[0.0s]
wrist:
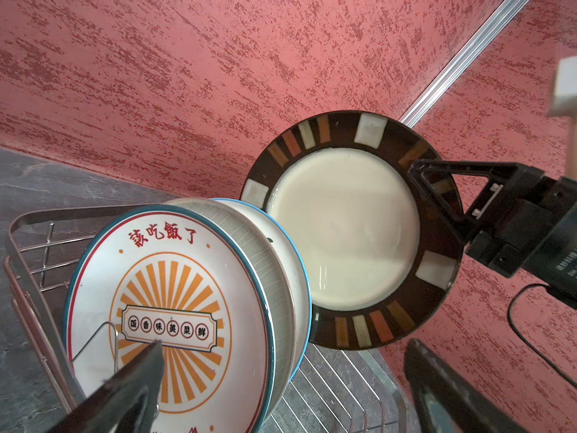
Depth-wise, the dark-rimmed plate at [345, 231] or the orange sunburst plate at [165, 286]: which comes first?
The orange sunburst plate
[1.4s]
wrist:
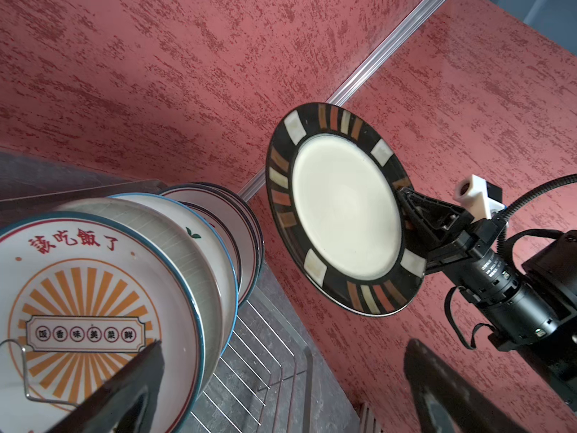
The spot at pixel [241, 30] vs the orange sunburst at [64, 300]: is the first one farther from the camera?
Yes
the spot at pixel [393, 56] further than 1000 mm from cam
No
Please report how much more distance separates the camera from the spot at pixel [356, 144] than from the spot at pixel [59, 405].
110 mm
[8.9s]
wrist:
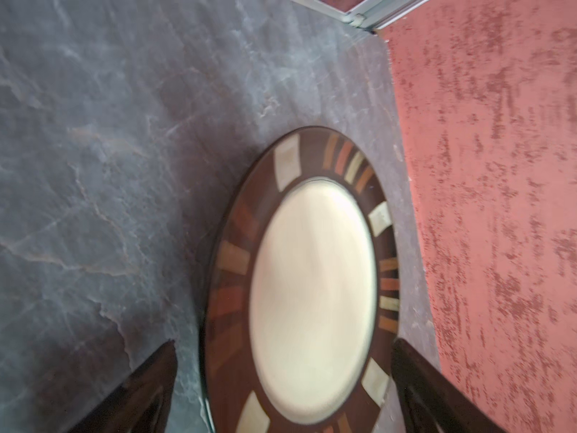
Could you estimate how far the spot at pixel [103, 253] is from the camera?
97 mm
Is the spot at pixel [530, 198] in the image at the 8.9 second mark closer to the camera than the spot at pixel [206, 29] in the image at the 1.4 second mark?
Yes
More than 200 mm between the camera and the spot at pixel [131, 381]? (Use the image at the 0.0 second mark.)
No
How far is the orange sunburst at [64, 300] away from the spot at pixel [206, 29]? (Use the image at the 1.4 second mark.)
424 mm
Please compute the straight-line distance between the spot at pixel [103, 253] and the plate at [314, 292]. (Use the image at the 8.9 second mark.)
130 mm
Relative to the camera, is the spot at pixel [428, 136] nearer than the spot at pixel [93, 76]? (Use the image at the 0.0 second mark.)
No
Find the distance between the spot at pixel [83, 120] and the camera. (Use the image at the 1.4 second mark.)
406 mm
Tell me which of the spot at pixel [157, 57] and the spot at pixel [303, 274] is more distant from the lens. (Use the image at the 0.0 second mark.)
The spot at pixel [157, 57]
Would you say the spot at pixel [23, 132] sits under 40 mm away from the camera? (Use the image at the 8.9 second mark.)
No
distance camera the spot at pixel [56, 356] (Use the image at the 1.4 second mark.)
198 mm
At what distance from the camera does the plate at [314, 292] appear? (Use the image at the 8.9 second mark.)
178 mm
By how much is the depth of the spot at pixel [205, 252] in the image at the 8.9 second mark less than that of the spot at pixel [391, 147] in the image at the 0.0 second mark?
115 mm
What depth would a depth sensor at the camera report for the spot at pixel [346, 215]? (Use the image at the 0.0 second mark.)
266 mm
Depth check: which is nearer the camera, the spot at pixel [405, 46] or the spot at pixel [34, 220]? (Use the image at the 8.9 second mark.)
The spot at pixel [34, 220]
